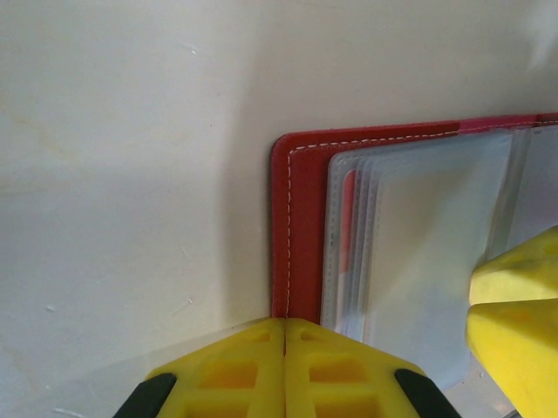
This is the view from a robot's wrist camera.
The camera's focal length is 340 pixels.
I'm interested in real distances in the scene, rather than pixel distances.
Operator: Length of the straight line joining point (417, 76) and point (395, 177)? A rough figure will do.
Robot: Close to 0.03 m.
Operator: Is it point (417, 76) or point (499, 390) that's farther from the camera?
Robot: It's point (499, 390).
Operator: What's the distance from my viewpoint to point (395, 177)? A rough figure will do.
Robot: About 0.09 m from the camera.
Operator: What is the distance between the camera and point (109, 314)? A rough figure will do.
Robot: Point (109, 314) sits about 0.07 m away.
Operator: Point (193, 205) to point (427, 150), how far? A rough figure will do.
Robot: The distance is about 0.06 m.
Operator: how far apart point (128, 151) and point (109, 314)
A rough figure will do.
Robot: I'd say 0.03 m.
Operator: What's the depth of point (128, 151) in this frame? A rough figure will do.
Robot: Maybe 0.06 m.
